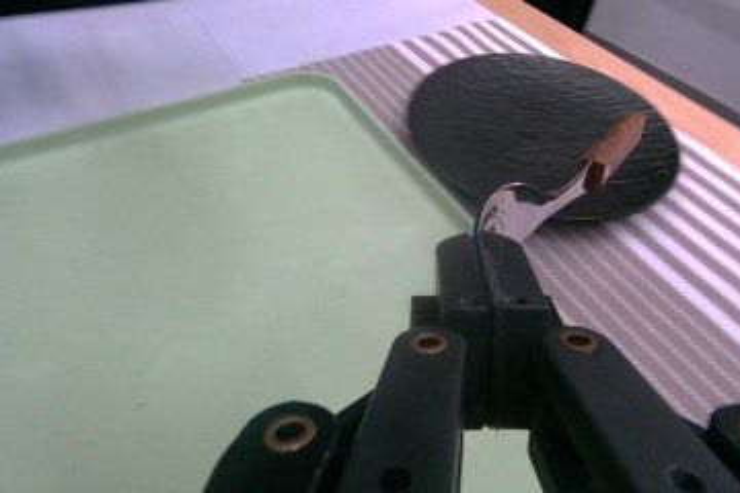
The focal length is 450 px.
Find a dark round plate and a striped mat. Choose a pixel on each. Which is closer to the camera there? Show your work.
Dark round plate: at (533, 124), depth ≈ 36.3 cm
Striped mat: at (718, 278), depth ≈ 28.5 cm
Comparison: 28.5 < 36.3
Answer: striped mat
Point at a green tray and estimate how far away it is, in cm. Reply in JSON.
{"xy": [204, 237], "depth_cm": 26.9}
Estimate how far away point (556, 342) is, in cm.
7.4
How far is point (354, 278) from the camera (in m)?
0.259
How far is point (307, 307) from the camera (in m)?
0.244
